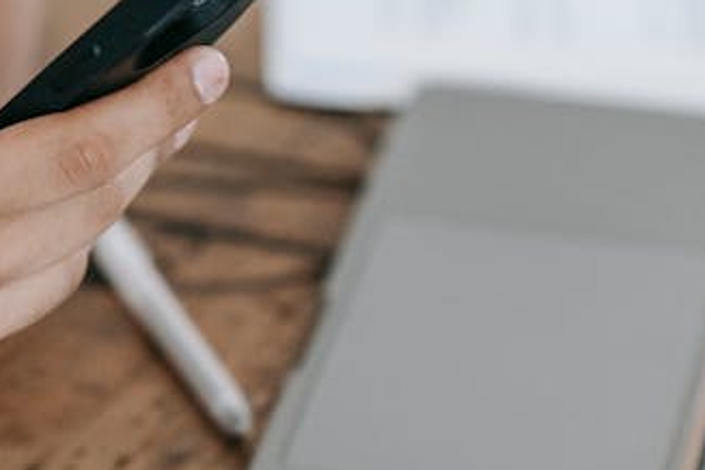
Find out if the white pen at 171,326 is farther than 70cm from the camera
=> yep
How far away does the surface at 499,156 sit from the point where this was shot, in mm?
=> ~1160mm
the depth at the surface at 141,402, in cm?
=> ~107.7cm
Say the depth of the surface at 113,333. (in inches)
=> ~43.7in
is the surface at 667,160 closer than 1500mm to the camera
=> yep
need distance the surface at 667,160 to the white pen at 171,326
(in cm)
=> ~14.8cm
